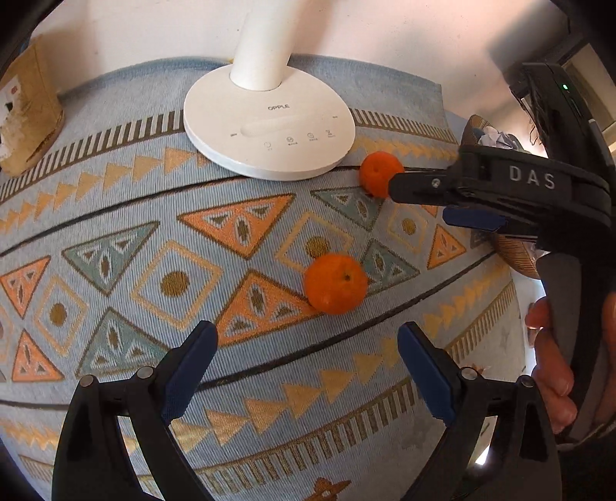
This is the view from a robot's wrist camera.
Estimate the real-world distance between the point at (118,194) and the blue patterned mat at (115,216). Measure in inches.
0.7

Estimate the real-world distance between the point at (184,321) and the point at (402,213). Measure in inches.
8.0

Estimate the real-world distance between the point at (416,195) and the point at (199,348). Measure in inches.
5.4

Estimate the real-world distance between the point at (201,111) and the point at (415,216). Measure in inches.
8.6

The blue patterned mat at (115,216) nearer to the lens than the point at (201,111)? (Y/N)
Y

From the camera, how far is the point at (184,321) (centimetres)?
12.6

